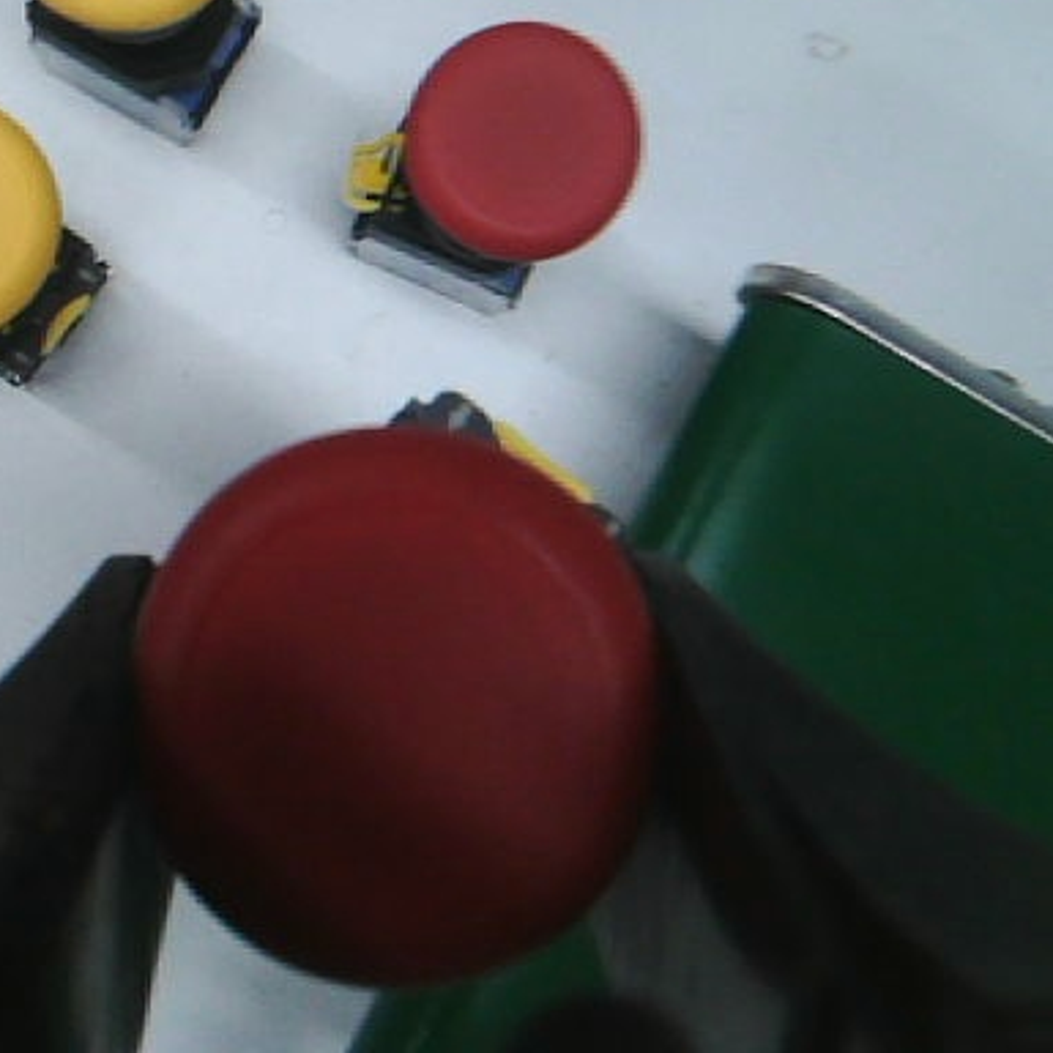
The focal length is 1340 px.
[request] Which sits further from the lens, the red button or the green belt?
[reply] green belt
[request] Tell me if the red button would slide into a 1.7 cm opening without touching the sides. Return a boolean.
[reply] false
